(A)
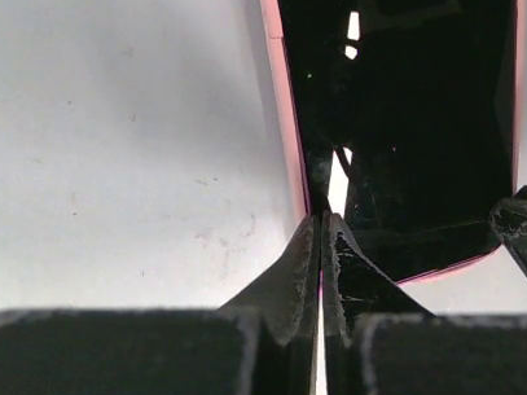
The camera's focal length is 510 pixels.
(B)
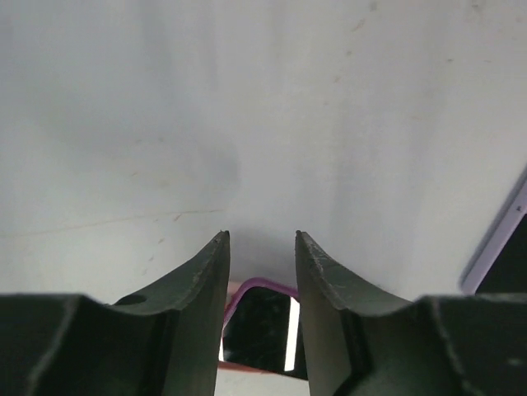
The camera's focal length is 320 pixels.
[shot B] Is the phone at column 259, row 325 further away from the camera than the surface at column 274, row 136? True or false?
True
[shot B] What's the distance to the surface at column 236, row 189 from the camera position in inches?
8.0 inches
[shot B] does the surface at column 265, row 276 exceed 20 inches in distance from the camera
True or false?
False
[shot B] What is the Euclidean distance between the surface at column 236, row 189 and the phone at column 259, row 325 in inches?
4.0 inches
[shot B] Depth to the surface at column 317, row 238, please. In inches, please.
8.9 inches
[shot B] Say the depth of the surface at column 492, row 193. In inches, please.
9.3 inches
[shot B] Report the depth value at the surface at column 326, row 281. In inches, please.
3.5 inches
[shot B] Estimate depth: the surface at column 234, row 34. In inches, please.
6.7 inches
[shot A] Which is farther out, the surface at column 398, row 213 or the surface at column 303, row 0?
The surface at column 398, row 213
